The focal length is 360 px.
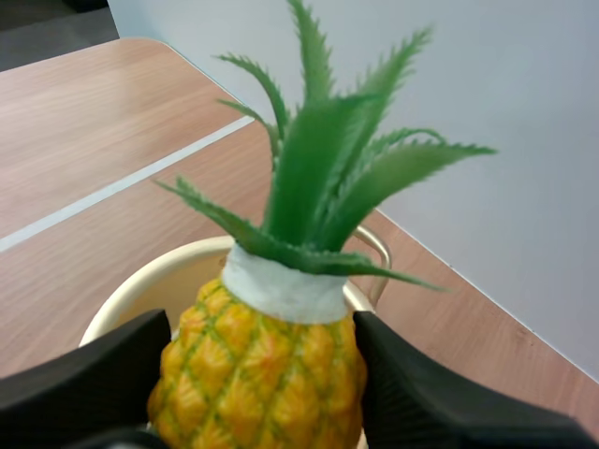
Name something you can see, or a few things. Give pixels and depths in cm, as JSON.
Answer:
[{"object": "pineapple", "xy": [267, 369], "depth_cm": 8.1}]

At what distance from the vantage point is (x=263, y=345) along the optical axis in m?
0.084

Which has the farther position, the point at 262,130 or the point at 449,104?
the point at 262,130

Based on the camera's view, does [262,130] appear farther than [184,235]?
Yes

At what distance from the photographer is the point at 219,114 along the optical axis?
0.407 meters

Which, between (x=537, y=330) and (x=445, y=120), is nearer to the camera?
(x=445, y=120)

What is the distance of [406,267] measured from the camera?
1.056 ft

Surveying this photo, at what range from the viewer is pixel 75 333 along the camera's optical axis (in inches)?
9.90

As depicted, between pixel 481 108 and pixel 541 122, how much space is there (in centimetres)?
3.5

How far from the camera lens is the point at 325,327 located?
9.2 centimetres

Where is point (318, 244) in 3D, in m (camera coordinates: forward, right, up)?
(0.090, 0.004, -0.004)

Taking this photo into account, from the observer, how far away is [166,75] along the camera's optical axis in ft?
1.428

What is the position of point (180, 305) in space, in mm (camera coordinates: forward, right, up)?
(235, -79, -50)

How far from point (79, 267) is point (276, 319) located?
0.832 ft

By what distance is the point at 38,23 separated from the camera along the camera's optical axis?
167.7 centimetres

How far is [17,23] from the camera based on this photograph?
165.4 centimetres

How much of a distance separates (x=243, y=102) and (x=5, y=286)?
290 millimetres

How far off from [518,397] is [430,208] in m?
0.157
